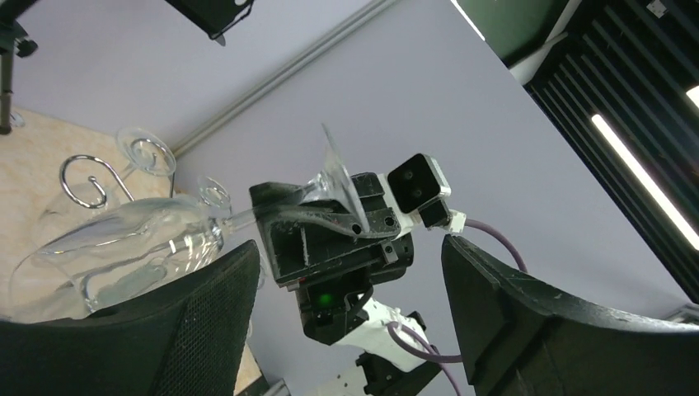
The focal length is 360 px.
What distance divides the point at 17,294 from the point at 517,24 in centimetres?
249.3

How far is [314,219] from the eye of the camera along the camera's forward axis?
218 millimetres

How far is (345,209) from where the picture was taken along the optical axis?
245mm

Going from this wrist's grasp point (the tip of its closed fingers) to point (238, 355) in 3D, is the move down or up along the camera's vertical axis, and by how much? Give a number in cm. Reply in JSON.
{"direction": "down", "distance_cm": 3.3}

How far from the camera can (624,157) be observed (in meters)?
2.553

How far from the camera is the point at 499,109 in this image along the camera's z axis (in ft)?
2.848

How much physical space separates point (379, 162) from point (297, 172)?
235 mm

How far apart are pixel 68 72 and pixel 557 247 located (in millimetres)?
1098

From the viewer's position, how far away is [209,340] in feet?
0.305

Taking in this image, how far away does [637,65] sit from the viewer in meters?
2.096

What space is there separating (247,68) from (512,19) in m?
1.781

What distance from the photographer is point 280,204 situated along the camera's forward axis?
204 mm

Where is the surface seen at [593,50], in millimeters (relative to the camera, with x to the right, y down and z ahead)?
(1559, -962, 2301)

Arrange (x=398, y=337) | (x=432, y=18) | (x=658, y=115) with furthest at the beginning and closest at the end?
(x=658, y=115) > (x=432, y=18) > (x=398, y=337)

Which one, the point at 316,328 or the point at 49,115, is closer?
the point at 316,328

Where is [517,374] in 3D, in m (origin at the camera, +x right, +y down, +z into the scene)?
(0.038, 0.041, 0.082)

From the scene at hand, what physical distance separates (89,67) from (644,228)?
3433mm

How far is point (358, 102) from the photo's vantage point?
3.163 feet

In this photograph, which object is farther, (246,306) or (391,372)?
(391,372)

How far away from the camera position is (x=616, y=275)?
0.779m

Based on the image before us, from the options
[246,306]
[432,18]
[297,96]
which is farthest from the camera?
[297,96]

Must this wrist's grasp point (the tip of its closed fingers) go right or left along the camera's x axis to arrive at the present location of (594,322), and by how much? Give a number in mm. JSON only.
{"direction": "right", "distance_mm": 41}

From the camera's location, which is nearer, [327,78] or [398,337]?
[398,337]

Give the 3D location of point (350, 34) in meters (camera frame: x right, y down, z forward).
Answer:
(-0.013, -0.453, 0.984)

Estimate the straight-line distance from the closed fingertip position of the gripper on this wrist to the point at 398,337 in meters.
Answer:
0.361

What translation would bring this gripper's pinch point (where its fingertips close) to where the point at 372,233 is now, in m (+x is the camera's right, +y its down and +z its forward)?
(0.012, 0.006, 0.107)

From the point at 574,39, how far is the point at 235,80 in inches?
97.35
